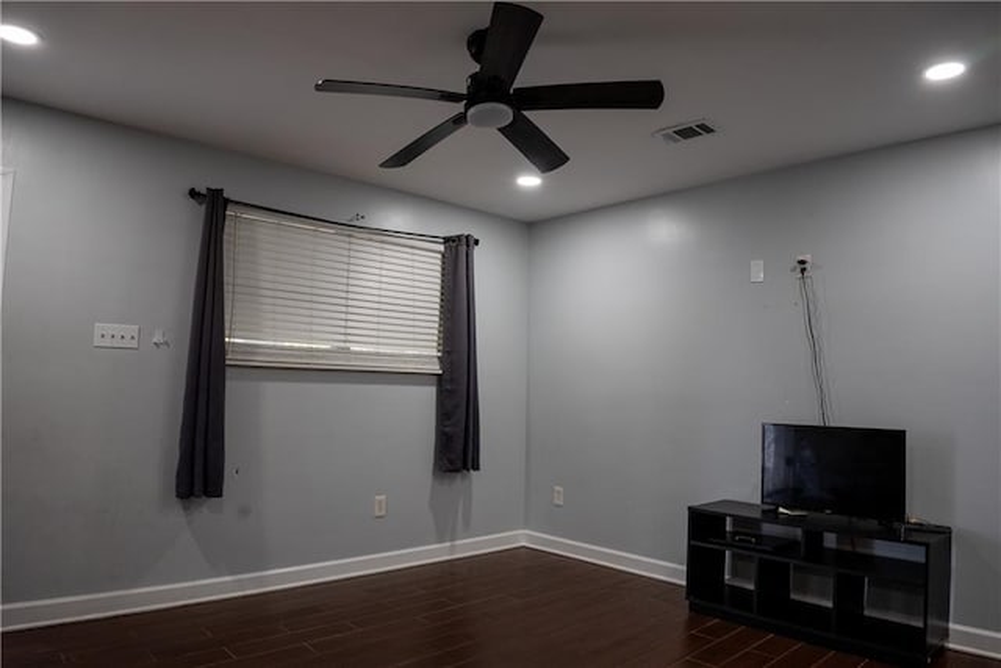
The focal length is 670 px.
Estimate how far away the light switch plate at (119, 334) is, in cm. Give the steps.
Endpoints: (93, 334), (139, 337)
Real span: about 23.5 cm
Span in pixels = sqrt((139 - 93)^2 + (337 - 334)^2) = 46 px
Depth = focal length * real span / span in pixels = 670 * 23.5 / 46 = 342.3 cm
